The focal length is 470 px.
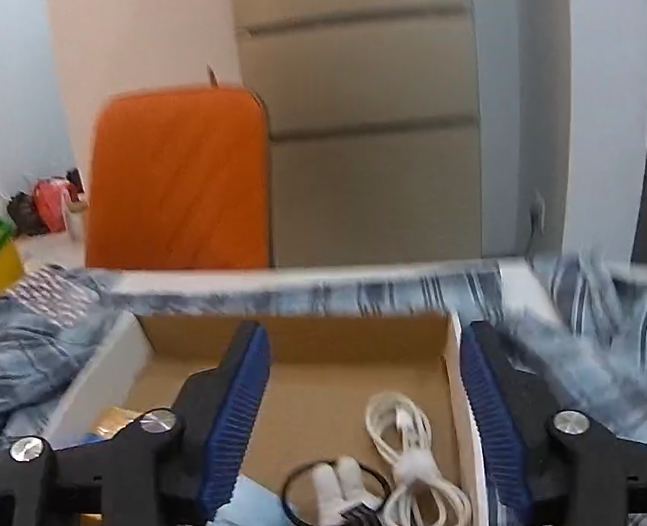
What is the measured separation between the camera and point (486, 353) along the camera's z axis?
0.323 ft

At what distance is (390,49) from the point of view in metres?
0.900

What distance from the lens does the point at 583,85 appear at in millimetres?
936

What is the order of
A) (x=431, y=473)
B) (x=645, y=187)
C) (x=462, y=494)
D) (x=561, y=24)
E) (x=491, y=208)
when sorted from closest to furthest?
(x=462, y=494), (x=431, y=473), (x=561, y=24), (x=645, y=187), (x=491, y=208)

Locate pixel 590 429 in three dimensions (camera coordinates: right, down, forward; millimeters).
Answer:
(46, 31, 69)

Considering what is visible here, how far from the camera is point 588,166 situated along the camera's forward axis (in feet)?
3.392

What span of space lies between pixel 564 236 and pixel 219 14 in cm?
126.4

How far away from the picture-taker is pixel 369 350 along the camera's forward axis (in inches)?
12.67

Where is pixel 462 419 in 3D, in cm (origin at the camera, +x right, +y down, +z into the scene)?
(7.4, 8.7, 24.0)

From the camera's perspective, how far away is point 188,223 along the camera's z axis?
538 mm

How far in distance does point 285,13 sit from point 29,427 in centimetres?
89.3

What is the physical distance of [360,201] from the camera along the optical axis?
3.547ft

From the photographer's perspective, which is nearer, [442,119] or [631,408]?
[631,408]

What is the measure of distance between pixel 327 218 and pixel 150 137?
61.2cm

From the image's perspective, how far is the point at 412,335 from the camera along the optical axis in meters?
0.312

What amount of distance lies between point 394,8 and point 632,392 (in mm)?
874

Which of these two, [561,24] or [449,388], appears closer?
[449,388]

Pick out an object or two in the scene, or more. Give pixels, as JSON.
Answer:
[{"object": "thin black ring", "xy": [320, 499]}, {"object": "coiled white cable", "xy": [419, 466]}, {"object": "cardboard box", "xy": [452, 383]}]
